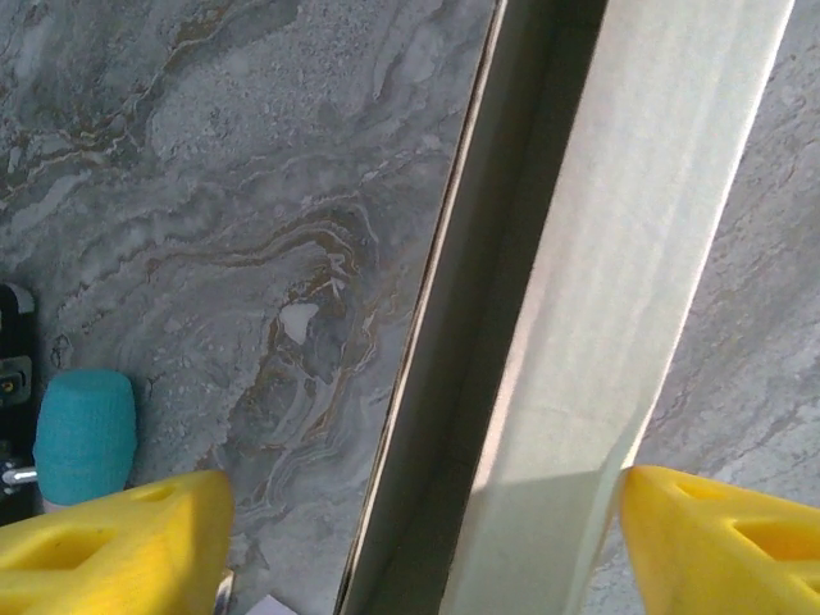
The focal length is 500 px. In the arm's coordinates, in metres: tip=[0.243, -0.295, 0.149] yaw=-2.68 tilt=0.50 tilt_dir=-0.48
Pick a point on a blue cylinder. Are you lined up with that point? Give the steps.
Blue cylinder: at (86, 423)
Going straight down, the gripper lands at: (515, 374)
Error right in the picture ≈ -0.201 m
Error up in the picture ≈ -0.027 m
Picture right, in the arm's axes = (cos(yaw), sin(yaw)) = (cos(-2.68), sin(-2.68)) = (-0.895, -0.445)
Picture up, in the arm's axes = (-sin(yaw), cos(yaw)) = (0.445, -0.895)
Move = error right × picture right + error up × picture up = -0.201 × (-0.895, -0.445) + (-0.027) × (0.445, -0.895) = (0.168, 0.114) m
Target = tip + move = (0.243, -0.295) + (0.168, 0.114) = (0.411, -0.181) m
Distance to move = √(0.168² + 0.114²) = 0.203 m
Lined up (within 0.02 m)? 0.203 ≥ 0.02, so no
